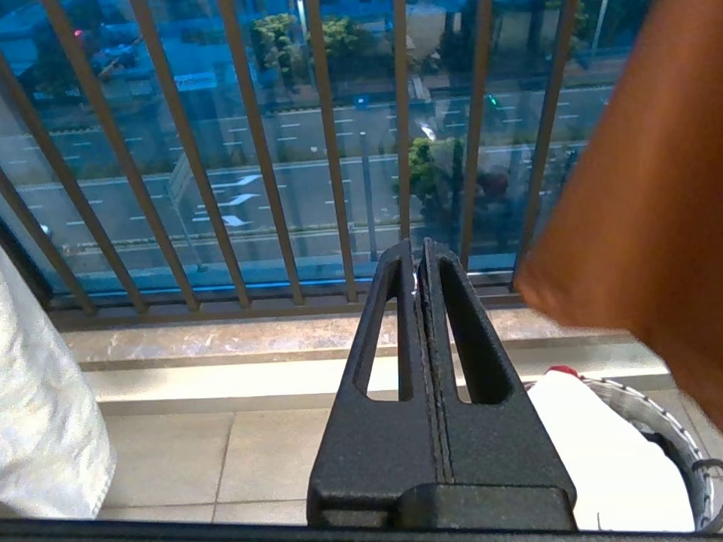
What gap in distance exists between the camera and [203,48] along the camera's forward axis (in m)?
0.809

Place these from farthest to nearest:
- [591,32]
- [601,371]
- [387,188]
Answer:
[601,371] → [387,188] → [591,32]

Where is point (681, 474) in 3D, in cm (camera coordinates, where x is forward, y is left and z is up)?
(84.5, -56.6, -36.1)

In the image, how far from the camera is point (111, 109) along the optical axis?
88.4 centimetres

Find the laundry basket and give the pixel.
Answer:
(674, 441)

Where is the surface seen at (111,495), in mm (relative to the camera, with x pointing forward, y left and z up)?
(1269, 654, -586)

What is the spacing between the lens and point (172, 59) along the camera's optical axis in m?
0.823

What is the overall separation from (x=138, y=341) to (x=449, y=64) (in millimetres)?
982

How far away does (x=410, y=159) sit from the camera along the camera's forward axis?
0.962 m

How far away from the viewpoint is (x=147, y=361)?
1.215m

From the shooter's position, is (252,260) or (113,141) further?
(252,260)

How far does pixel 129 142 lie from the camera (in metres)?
0.933

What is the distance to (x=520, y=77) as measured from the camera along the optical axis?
0.842 metres

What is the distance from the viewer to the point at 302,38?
794 mm

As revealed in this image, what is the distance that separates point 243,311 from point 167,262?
215 mm

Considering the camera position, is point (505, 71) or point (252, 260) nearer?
point (505, 71)

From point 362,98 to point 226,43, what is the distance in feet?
0.790

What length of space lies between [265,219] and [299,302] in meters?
0.242
